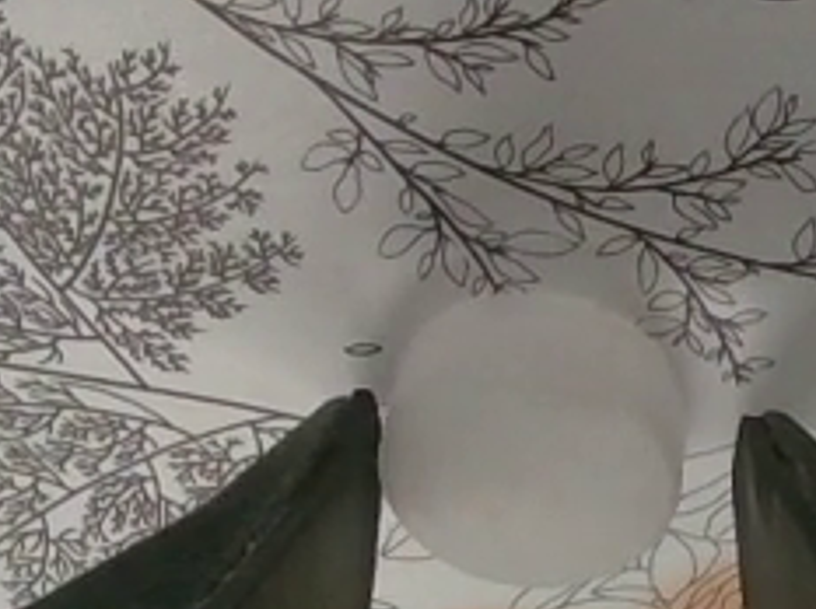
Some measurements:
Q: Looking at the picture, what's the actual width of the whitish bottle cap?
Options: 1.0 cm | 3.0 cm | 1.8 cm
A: 3.0 cm
